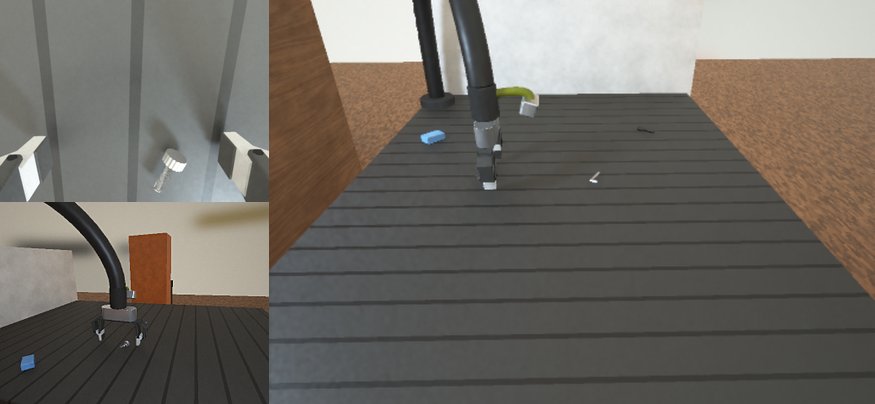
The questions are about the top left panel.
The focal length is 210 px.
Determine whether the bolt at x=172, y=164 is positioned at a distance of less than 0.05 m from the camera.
no

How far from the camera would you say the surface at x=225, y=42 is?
0.113 m

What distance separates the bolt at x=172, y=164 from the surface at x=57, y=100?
0.079 m

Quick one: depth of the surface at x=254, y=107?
0.124 m

